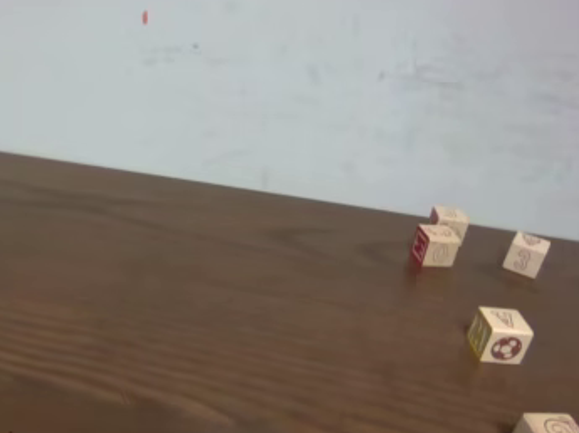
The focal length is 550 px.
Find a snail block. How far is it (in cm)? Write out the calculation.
Position in the image: (499, 334)
Endpoints: (498, 361), (503, 309)
Apparent span = √((503 - 498)² + (361 - 309)²) = 52 px
True span ≈ 3.7 cm
Depth = focal length · true span / apparent span = 550 · 3.7 / 52 = 39.1 cm
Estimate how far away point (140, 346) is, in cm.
37.0
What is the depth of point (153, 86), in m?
0.569
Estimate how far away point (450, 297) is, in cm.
46.4
